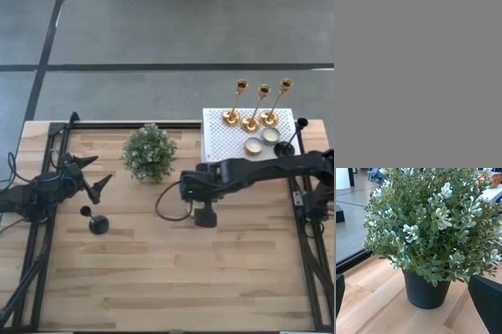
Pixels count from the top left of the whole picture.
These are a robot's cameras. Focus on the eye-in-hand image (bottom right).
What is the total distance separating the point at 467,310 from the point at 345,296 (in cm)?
20.0

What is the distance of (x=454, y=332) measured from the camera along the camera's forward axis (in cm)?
24.0

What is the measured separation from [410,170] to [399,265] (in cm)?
11.5

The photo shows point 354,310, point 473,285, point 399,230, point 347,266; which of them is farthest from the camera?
point 347,266

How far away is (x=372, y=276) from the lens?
1.107 feet

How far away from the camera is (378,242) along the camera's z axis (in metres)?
0.206

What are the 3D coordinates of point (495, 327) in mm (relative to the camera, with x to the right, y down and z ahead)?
(37, 38, 92)

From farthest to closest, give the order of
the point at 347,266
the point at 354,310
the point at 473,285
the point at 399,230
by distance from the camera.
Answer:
the point at 347,266 → the point at 354,310 → the point at 399,230 → the point at 473,285

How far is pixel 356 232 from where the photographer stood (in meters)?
2.791

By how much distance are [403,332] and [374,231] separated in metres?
0.142

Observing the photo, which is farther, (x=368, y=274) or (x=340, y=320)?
(x=368, y=274)

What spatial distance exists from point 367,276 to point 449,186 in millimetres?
228

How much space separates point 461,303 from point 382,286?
13.7 cm

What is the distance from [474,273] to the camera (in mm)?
199

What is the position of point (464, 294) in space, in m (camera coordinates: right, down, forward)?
(0.072, 0.072, 0.299)

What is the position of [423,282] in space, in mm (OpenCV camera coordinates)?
(5, 46, 260)

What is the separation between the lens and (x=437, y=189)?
203 mm

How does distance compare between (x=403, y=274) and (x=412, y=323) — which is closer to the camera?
(x=412, y=323)

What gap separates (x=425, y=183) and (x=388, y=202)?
0.155 feet

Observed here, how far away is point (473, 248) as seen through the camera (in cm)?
20.4

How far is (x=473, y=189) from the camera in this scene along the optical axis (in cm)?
20.2

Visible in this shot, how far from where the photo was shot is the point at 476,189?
0.203 meters
